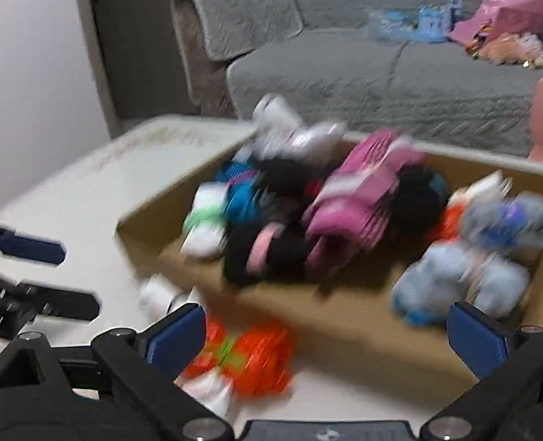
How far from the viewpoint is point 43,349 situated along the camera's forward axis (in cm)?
8.3

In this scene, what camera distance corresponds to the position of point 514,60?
0.956 m

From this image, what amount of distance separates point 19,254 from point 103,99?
152.8 cm

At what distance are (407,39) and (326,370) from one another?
1297 millimetres

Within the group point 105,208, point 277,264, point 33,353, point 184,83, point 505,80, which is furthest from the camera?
point 184,83

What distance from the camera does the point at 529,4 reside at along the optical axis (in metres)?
0.936

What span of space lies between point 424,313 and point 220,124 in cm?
49.6

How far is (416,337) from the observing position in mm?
247

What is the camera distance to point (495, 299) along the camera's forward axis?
21.8cm

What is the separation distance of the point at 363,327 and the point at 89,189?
1.420ft

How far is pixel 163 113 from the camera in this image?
2.456 meters

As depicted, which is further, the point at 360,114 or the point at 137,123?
the point at 137,123

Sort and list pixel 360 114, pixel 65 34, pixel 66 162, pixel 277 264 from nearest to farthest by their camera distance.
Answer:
1. pixel 277 264
2. pixel 360 114
3. pixel 65 34
4. pixel 66 162

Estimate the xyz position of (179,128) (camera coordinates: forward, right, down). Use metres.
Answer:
(0.669, -0.155, -0.150)

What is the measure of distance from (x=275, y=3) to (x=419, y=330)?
61.71 inches

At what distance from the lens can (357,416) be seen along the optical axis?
21.5 centimetres

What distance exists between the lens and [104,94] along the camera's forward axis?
1.604m

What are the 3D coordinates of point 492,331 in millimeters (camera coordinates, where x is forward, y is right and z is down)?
(95, 57, 30)

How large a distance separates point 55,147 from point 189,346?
1627 millimetres

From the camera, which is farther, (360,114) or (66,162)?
(66,162)

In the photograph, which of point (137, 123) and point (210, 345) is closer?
point (210, 345)

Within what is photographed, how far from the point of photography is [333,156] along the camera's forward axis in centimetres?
40.1

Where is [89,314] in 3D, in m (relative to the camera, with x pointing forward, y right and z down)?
(0.236, -0.114, 0.058)
